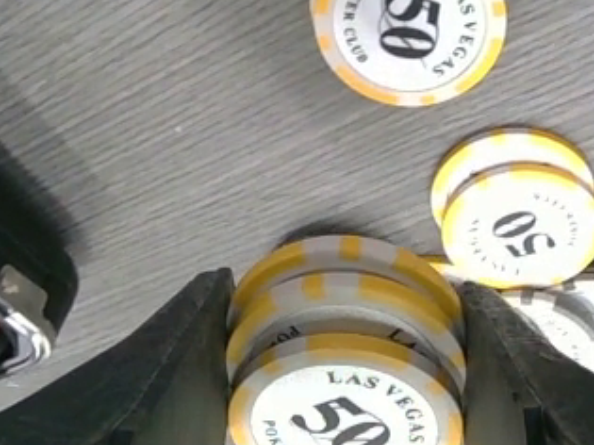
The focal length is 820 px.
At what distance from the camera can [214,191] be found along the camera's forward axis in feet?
0.70

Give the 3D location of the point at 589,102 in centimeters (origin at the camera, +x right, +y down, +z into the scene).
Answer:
(6.6, -2.7, 17.9)

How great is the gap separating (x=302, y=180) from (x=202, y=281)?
0.237 feet

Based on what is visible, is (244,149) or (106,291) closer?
(244,149)

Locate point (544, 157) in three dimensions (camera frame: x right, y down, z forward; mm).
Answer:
(58, -15, 187)

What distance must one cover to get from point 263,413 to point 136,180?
0.10 meters

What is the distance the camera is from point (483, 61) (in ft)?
0.56

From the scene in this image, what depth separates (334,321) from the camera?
0.13 meters

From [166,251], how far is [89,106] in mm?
49

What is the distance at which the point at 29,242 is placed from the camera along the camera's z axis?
0.722 feet

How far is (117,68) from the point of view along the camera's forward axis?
7.66 inches

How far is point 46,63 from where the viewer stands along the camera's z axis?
19.7cm

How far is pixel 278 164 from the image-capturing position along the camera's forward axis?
0.21 metres

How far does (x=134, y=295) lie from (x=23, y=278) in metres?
0.04

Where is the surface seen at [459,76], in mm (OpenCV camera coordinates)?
(35, -32, 173)

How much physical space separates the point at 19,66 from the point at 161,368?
123mm

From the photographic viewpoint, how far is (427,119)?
0.622 feet

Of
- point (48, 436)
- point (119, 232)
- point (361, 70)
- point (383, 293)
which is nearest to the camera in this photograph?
point (48, 436)

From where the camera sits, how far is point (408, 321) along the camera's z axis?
5.25 inches

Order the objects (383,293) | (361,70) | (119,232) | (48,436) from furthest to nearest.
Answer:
(119,232) > (361,70) > (383,293) > (48,436)

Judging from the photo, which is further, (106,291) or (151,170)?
(106,291)

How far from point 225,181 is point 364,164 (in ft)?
0.12

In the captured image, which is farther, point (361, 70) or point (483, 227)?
point (483, 227)
